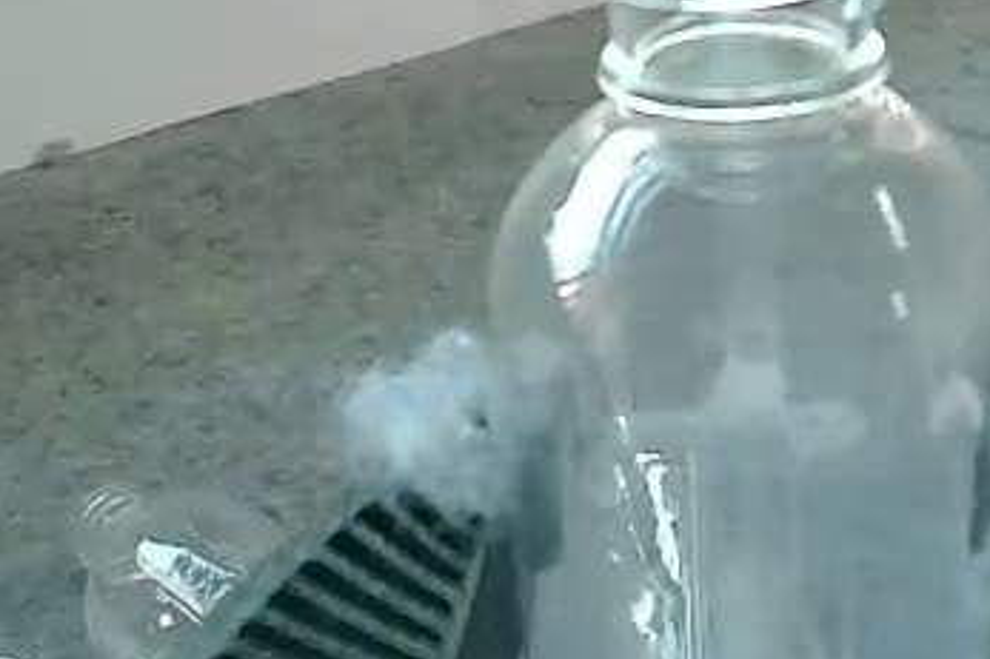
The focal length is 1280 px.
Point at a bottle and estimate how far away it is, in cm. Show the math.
Location: (164, 554)
Edges: (87, 615), (212, 494)
Size in the image = √((212 - 87)² + (615 - 494)²) = 174 px
Physical size ≈ 4.1 cm
Distance from the camera = focal length × physical size / size in the image = 1280 × 4.1 / 174 = 30.2 cm
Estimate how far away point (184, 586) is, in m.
0.30
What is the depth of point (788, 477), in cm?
11.0
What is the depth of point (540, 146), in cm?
50.6
